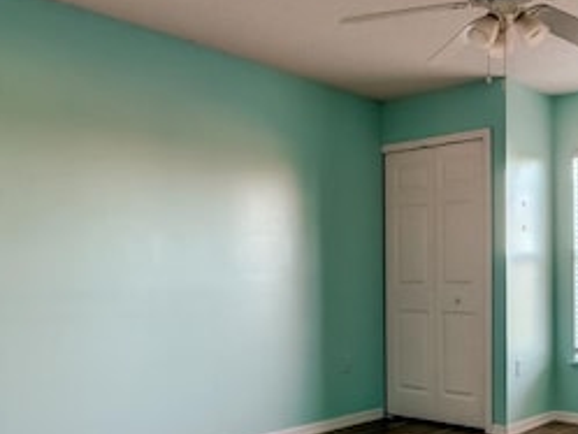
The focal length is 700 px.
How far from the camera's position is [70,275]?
3800 millimetres

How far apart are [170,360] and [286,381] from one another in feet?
3.28

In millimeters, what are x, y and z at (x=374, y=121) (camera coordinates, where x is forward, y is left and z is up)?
(5728, -732, 780)

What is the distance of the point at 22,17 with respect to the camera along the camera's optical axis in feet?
12.1

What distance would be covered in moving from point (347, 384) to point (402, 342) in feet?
1.89

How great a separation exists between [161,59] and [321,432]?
9.21 feet

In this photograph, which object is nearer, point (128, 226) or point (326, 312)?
point (128, 226)

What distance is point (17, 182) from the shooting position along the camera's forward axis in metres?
3.63

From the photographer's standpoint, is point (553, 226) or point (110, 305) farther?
point (553, 226)

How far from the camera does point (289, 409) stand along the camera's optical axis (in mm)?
4862

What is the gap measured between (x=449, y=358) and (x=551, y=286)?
102 centimetres

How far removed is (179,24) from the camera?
4111 mm

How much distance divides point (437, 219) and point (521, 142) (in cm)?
85

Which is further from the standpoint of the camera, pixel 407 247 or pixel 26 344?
pixel 407 247

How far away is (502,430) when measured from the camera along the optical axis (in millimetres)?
4805

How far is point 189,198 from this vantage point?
437 cm

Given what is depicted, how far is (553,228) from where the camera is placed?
5372mm

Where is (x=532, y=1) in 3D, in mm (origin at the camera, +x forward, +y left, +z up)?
(2761, -995, 871)

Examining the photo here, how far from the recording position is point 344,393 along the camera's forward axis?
5.28 metres

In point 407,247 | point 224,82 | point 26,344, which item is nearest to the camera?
point 26,344

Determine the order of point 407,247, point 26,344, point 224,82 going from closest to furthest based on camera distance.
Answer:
1. point 26,344
2. point 224,82
3. point 407,247

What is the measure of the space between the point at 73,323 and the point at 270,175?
1.72 metres

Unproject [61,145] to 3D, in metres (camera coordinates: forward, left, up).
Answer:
(3.80, 1.17, 0.37)
